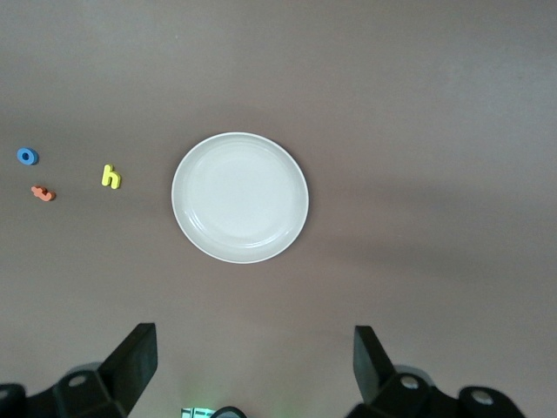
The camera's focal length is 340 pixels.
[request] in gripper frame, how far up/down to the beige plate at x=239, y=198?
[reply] up by 3.8 centimeters
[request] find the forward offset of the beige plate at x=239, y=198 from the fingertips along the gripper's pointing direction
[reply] 35.1 centimeters
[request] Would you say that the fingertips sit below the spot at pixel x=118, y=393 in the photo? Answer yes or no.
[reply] no
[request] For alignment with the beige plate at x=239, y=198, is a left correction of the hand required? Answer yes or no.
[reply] yes
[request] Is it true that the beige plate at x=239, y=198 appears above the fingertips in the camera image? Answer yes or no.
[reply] yes
